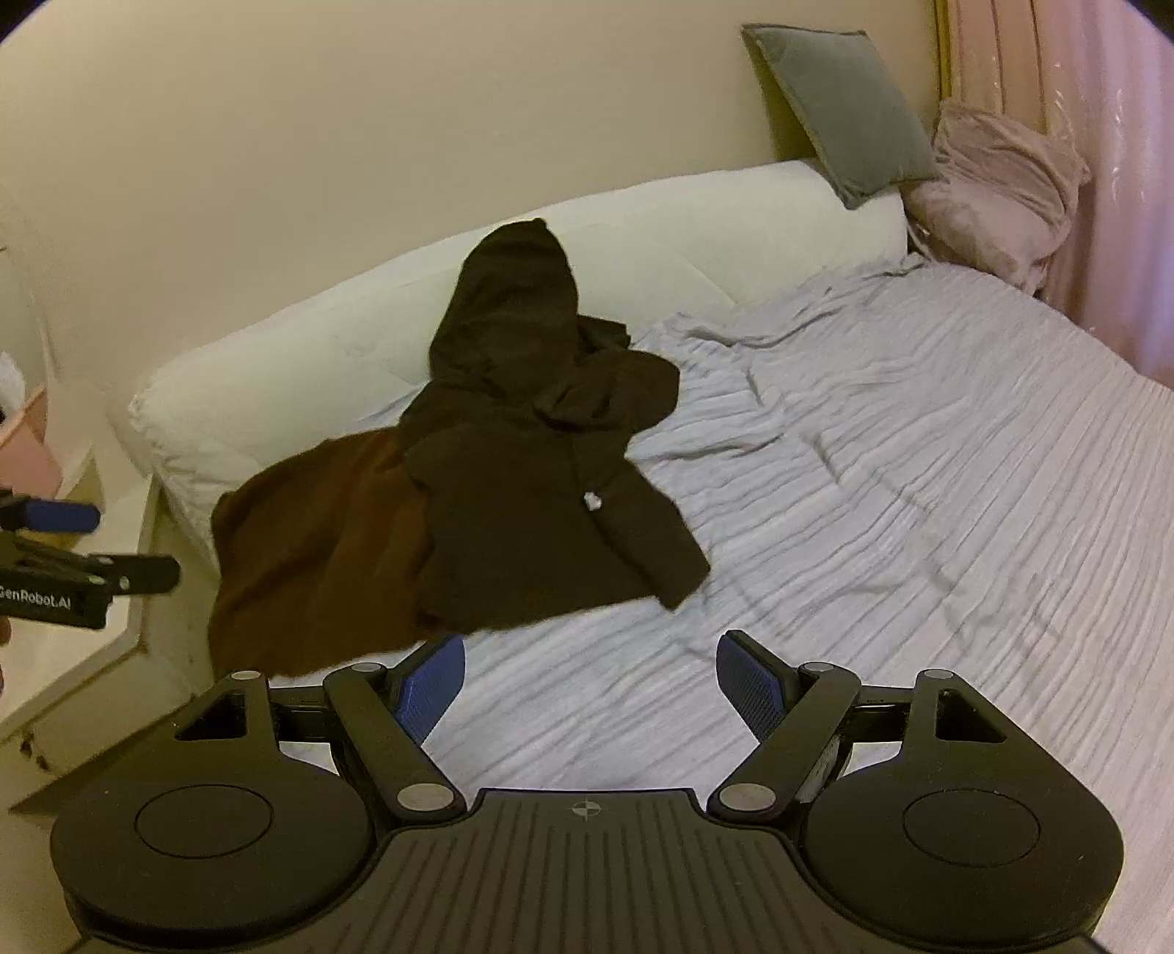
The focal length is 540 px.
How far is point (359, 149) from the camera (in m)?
0.545
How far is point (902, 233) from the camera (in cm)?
80.2
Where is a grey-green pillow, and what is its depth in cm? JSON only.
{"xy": [870, 144], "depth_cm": 69.0}
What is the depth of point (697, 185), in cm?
69.3
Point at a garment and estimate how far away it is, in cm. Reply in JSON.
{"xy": [544, 525], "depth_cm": 43.8}
